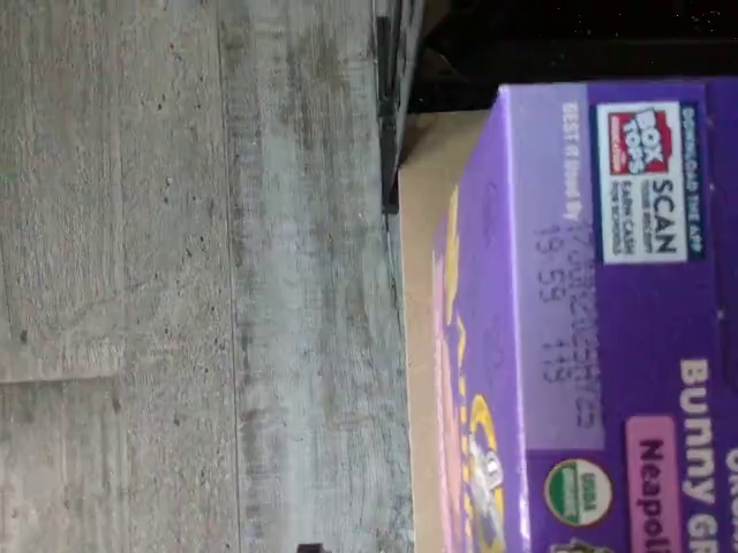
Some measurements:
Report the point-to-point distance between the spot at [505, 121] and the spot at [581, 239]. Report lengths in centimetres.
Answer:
Best guess: 2.2cm.
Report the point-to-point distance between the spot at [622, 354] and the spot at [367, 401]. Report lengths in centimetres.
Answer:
Best guess: 27.8cm.
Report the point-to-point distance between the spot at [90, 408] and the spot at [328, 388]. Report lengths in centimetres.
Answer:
Best guess: 12.5cm.
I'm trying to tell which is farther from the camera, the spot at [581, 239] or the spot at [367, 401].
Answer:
The spot at [367, 401] is further.
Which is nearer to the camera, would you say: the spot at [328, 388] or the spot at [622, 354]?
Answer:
the spot at [622, 354]
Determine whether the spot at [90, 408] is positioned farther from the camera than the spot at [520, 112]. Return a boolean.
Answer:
True
